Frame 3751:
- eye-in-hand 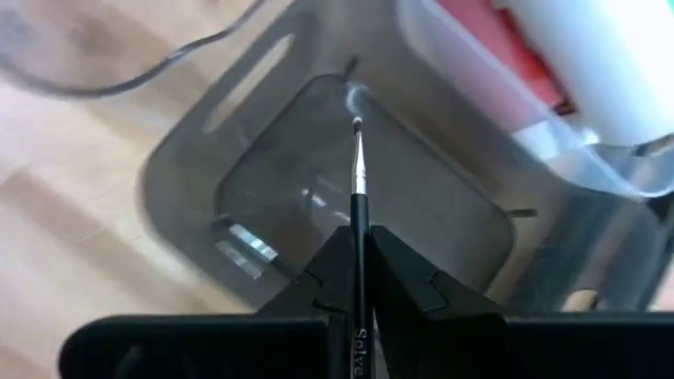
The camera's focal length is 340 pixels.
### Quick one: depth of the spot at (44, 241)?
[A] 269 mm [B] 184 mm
B

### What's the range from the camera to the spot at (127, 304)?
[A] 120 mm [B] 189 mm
B

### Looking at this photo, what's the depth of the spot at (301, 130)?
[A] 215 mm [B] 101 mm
A

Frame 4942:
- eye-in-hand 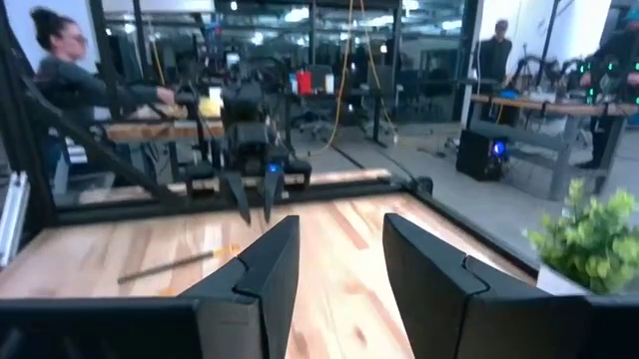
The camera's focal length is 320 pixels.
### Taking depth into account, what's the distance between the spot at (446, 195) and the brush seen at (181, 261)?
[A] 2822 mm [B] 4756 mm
A

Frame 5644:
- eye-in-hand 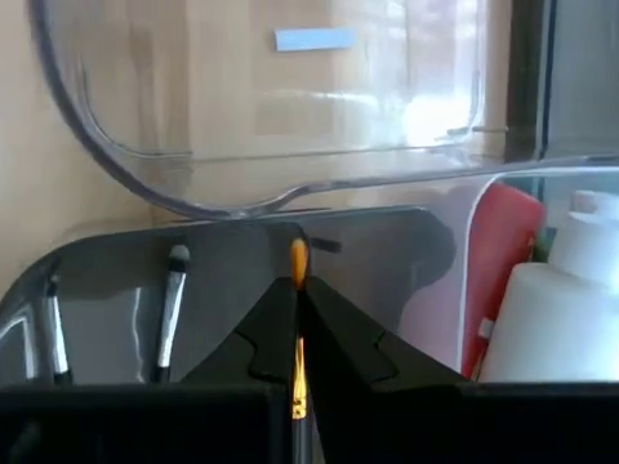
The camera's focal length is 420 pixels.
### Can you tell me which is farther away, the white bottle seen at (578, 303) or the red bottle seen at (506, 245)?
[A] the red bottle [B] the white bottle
A

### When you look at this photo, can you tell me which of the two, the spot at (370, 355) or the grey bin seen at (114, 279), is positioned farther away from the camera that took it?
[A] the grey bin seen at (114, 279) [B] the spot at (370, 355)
A

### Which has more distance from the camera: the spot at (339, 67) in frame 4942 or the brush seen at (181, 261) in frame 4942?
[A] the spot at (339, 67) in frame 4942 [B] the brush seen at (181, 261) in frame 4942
A

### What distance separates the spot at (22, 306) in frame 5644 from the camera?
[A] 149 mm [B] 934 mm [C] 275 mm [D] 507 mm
A

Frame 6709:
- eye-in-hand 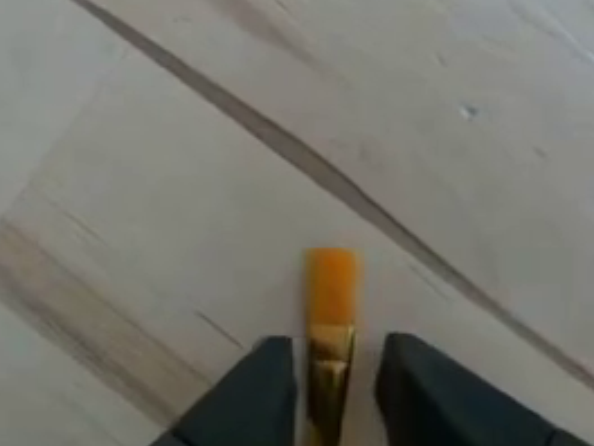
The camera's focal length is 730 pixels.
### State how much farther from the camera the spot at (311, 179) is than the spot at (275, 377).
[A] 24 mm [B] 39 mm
A

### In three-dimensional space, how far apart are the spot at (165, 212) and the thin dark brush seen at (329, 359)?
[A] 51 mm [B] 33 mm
B

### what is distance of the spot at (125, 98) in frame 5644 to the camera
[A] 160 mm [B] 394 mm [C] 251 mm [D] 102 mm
A

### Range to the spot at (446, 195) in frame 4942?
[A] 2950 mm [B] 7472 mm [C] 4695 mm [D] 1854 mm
A

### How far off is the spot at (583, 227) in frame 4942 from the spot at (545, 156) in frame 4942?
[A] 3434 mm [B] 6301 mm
A

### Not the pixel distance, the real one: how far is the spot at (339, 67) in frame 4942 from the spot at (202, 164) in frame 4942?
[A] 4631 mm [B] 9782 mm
A

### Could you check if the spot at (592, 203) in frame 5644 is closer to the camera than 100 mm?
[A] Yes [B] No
B

